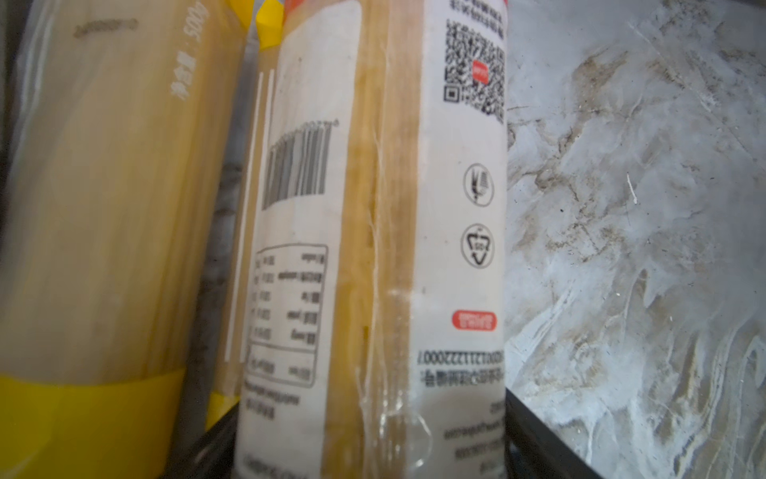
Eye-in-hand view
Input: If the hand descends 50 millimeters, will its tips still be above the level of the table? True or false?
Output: False
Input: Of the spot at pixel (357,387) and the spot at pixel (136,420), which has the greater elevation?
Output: spot at pixel (357,387)
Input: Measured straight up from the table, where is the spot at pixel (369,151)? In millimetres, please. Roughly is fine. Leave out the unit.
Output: 63
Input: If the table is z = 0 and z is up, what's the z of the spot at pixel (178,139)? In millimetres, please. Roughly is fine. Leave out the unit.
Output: 30
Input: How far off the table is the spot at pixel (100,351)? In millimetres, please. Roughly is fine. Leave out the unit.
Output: 31
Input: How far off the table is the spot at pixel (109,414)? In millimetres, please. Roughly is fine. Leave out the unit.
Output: 32
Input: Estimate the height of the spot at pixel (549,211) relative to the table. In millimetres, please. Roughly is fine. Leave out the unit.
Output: 0
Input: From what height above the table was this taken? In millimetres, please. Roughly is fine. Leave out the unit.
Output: 126
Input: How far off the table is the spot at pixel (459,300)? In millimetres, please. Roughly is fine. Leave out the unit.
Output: 65
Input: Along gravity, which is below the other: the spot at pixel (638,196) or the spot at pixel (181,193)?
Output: spot at pixel (638,196)
